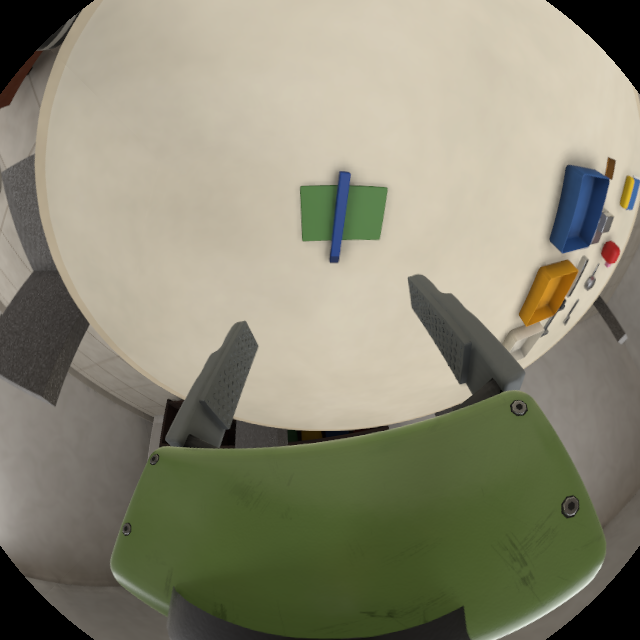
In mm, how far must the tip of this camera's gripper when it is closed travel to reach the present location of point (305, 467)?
111

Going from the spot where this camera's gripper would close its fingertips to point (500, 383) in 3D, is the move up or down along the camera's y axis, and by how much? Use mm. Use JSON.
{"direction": "down", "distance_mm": 23}

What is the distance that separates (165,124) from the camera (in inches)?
6.31

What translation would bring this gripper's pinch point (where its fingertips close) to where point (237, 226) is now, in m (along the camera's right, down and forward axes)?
(-0.114, -0.120, 0.137)

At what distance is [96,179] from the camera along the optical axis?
0.578 ft

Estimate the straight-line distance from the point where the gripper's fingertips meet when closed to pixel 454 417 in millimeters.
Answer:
111

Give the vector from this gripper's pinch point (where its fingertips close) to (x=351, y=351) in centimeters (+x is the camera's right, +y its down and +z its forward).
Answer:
(6.7, 7.6, 38.6)

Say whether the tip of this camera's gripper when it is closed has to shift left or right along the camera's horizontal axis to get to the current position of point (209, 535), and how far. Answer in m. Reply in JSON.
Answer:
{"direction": "left", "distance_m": 0.027}

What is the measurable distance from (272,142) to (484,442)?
292 mm

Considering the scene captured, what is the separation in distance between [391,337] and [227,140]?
0.47 m

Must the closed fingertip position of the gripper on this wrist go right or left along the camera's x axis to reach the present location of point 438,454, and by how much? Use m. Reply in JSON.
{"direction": "right", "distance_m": 0.017}

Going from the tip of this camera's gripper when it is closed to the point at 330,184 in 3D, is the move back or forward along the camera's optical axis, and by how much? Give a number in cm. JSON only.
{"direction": "forward", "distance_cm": 10.7}

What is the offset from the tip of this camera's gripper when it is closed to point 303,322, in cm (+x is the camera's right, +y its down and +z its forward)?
(-3.6, 0.8, 29.5)

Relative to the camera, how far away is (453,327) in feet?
0.27

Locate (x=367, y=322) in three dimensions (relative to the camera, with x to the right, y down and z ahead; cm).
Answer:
(9.3, 0.5, 45.8)

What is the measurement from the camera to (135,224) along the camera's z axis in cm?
24.6

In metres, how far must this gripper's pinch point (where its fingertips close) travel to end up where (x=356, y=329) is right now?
0.33

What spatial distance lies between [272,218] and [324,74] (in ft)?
0.63

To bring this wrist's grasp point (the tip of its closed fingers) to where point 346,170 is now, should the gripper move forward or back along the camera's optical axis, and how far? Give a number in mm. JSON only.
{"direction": "forward", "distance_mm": 94}

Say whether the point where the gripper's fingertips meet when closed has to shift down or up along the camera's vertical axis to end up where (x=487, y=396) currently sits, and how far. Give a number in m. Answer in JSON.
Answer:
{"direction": "down", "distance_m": 0.026}
